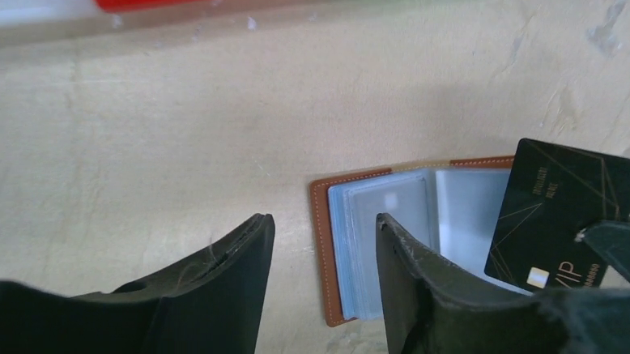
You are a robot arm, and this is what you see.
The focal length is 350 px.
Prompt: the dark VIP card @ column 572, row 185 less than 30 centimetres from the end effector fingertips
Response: yep

